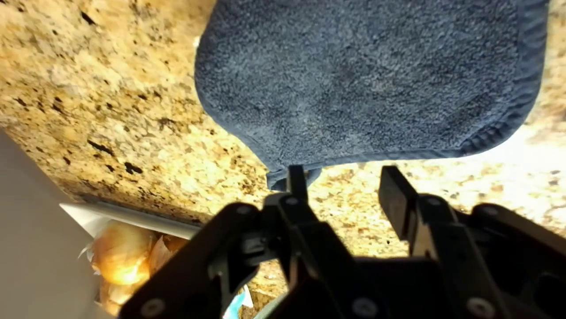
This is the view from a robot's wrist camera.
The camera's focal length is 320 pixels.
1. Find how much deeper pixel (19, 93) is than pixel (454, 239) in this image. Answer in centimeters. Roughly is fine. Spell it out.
twenty-four centimetres
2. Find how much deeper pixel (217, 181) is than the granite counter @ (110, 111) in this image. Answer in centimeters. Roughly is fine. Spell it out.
five centimetres
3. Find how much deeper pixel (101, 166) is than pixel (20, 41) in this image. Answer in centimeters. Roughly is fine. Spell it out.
fourteen centimetres
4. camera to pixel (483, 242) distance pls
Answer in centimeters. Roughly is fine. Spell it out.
twelve centimetres
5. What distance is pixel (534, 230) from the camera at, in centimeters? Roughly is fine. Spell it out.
eleven centimetres
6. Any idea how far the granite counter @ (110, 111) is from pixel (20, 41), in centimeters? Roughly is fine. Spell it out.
nine centimetres
